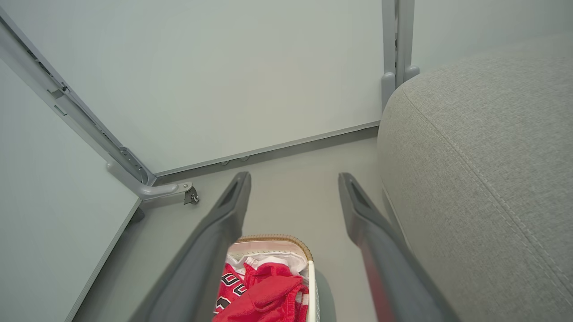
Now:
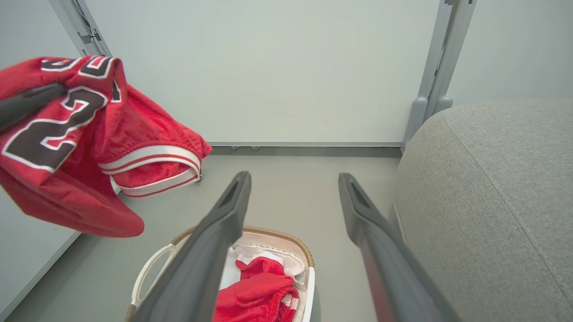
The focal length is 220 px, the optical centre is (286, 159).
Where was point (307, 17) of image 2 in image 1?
[258, 23]
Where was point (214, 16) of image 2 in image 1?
[170, 43]
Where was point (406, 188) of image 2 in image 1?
[386, 165]
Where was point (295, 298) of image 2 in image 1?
[305, 294]
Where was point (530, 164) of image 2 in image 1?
[484, 119]
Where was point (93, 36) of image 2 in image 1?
[62, 89]
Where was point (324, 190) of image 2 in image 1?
[317, 183]
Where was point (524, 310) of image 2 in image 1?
[498, 263]
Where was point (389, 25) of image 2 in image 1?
[338, 12]
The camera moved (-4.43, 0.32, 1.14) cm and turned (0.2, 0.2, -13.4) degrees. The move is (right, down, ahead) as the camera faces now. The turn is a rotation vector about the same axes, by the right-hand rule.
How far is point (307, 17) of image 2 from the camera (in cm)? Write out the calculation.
Same point in image 1: (258, 23)
Lens distortion: small
With the camera's turn undone = (258, 23) rotated by (-0.2, -0.2, 13.4) degrees = (289, 21)
Shift in x = 289 - 307 = -18 px
Pixels from centre = 289 - 286 = 3 px
Depth = (focal length * move right - pixels from centre * move ahead) / shift = (220 * (-4.43) - 3 * 1.14) / (-18) = (-974.6 - 3.42) / (-18) = -978.02 / (-18) = 54.3 cm
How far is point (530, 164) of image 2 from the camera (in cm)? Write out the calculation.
Same point in image 1: (484, 119)
Lens distortion: too large to triangulate
Depth by eye: about 23.9 cm
